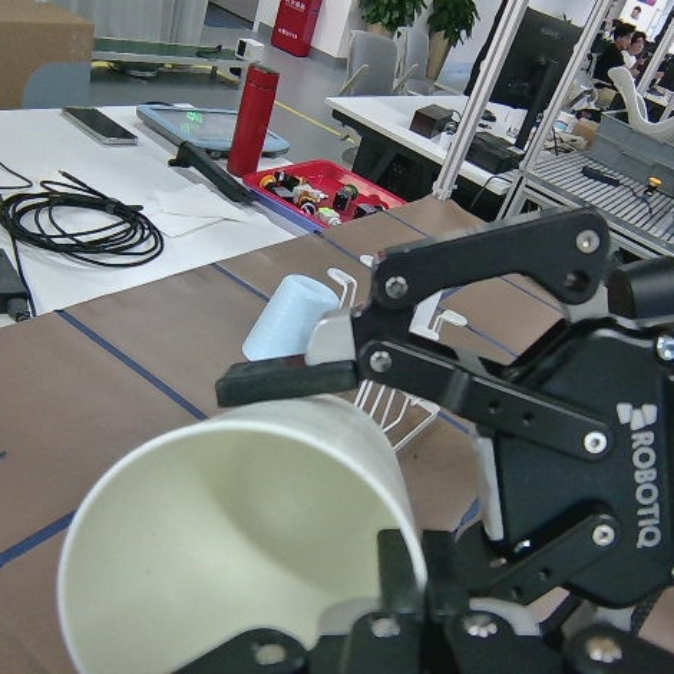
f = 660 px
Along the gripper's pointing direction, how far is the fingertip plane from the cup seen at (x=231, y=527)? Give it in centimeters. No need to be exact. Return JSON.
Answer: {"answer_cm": 4}
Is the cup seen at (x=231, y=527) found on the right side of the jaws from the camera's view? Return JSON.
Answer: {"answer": false}
